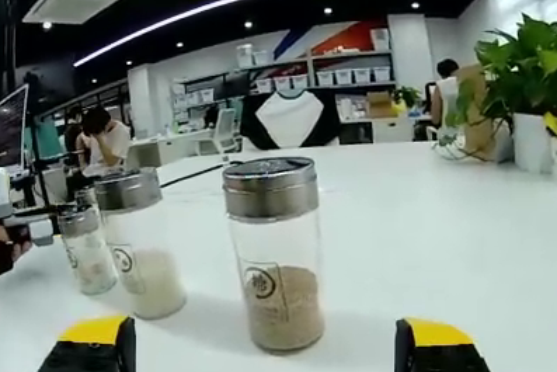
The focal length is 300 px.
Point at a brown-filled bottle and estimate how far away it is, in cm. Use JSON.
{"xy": [275, 253], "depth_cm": 15.8}
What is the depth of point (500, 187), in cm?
40.9
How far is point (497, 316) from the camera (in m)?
0.154
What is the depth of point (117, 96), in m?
5.449
